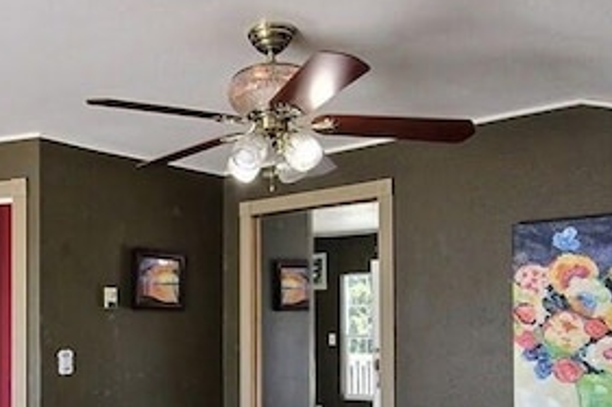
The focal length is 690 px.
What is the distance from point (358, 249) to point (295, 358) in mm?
3261

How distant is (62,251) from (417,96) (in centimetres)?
197

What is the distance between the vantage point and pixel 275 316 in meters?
4.99

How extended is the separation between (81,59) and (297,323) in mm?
3087

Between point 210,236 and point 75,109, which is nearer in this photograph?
point 75,109

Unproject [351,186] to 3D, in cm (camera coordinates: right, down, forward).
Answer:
(24, -9, 417)

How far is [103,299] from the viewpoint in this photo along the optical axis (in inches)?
152

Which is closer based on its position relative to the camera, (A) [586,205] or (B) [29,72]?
(B) [29,72]

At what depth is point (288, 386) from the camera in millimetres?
5068

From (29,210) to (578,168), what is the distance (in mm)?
2726

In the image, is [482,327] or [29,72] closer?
[29,72]

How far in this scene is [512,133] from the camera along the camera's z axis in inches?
149

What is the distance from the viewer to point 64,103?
10.2 ft

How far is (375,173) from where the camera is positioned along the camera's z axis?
413 cm

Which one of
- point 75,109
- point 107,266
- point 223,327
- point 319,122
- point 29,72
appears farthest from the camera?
point 223,327

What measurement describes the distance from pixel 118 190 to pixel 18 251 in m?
0.75

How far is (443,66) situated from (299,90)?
1.08 m

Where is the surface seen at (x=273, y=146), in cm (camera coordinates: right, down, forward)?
(-12, -18, 230)

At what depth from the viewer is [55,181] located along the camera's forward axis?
144 inches

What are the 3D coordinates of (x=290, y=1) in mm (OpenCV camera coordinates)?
(-59, -577, 2137)

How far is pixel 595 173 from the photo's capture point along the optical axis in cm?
356

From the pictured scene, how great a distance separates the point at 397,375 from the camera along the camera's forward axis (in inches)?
152

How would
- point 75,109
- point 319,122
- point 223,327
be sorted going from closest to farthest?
point 319,122 < point 75,109 < point 223,327
